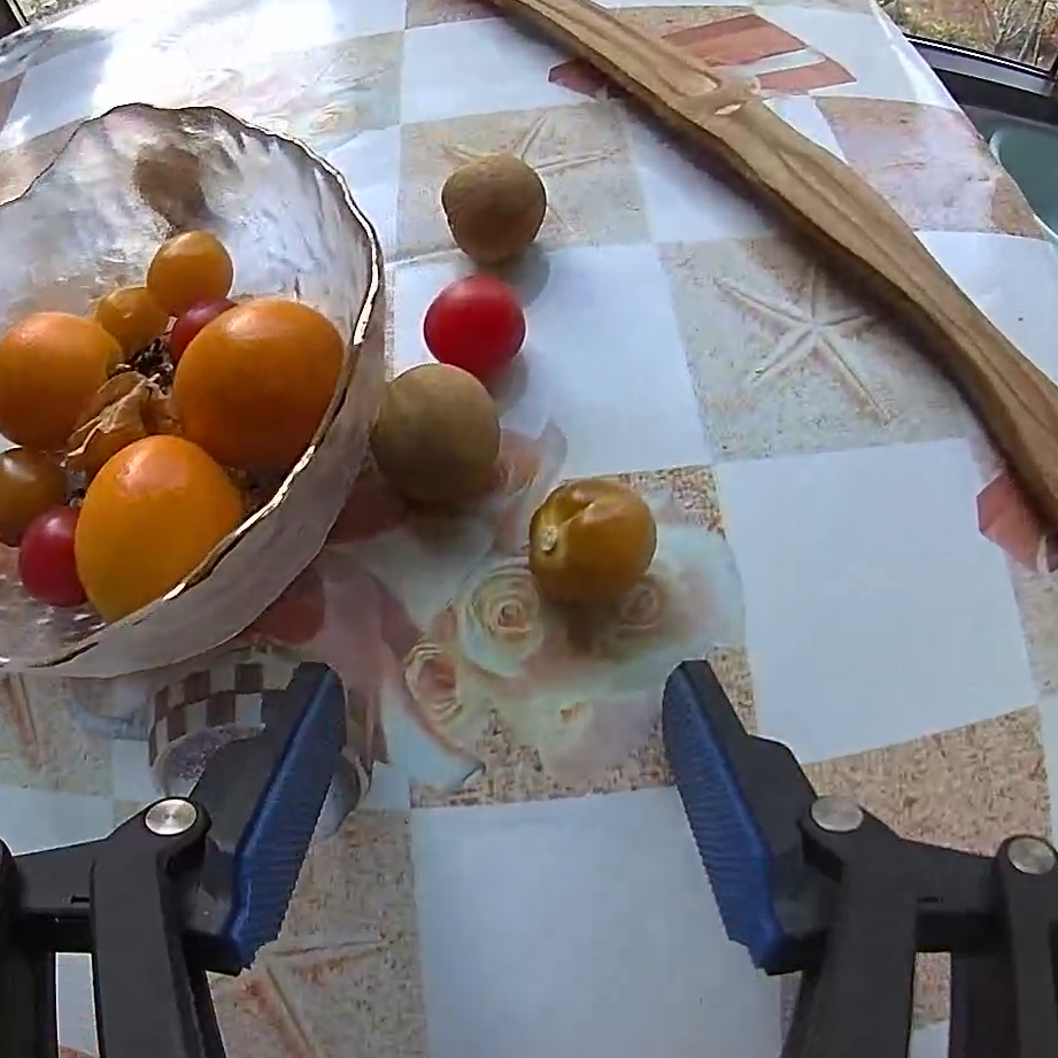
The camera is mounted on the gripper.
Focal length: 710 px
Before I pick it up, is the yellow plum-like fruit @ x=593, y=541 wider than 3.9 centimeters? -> No
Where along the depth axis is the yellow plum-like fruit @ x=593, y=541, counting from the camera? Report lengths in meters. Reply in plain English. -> The yellow plum-like fruit @ x=593, y=541 lies at roughly 0.118 meters from the camera.
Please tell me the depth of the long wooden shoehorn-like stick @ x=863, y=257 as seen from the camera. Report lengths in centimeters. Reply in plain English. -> Relative to the camera, the long wooden shoehorn-like stick @ x=863, y=257 sits at a depth of 14.4 centimeters.
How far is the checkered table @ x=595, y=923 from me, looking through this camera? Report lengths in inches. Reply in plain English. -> From where the picture was taken, the checkered table @ x=595, y=923 is about 4.3 inches away.
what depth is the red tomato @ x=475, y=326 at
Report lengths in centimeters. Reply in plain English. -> The red tomato @ x=475, y=326 lies at roughly 14.3 centimeters from the camera.
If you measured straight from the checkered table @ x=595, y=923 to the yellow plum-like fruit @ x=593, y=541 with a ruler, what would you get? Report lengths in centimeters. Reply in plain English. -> The distance of the checkered table @ x=595, y=923 from the yellow plum-like fruit @ x=593, y=541 is about 6.9 centimeters.
